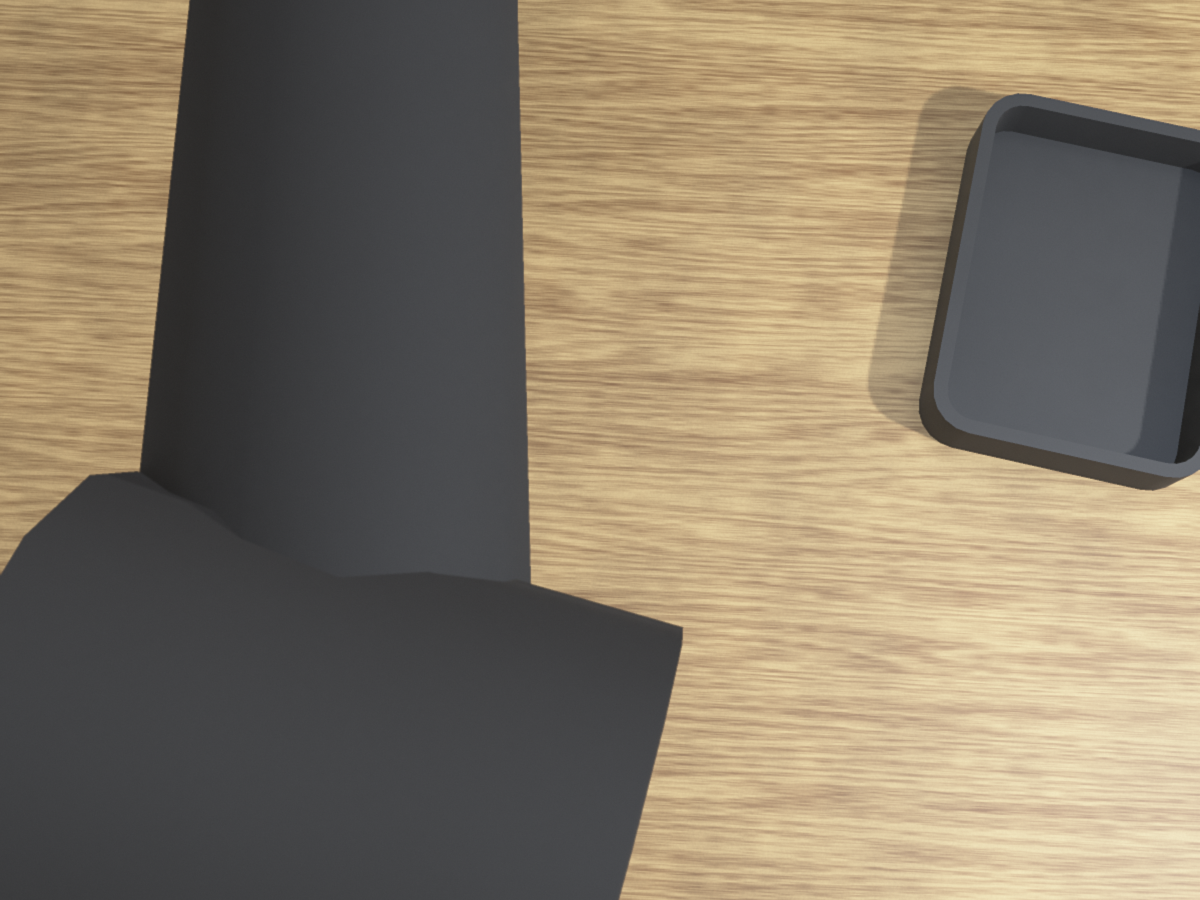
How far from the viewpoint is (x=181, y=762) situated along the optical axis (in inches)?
6.48

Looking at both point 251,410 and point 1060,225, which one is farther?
point 1060,225

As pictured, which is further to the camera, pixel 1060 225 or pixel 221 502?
pixel 1060 225

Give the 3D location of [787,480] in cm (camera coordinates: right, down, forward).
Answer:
(7.9, 1.3, 62.4)

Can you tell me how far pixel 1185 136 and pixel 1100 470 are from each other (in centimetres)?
14.9

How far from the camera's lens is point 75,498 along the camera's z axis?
0.186 m

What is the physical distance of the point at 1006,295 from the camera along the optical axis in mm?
639

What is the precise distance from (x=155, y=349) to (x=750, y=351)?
441 mm

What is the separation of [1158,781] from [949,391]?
0.591 feet

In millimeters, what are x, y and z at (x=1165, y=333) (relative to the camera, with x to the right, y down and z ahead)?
(244, -50, 635)

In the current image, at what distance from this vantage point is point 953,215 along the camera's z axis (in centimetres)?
65.0

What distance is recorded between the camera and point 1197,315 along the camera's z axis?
63.7 centimetres

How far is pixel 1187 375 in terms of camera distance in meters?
0.631

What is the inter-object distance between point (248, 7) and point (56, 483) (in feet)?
1.444

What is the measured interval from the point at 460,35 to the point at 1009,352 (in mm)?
447

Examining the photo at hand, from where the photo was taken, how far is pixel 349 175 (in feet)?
0.691

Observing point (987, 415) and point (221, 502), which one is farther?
point (987, 415)

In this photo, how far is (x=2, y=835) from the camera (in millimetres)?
163

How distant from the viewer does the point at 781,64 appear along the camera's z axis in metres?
0.664

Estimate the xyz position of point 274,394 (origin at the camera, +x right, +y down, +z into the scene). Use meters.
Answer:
(-0.043, -0.007, 0.195)

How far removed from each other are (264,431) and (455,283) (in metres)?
0.037
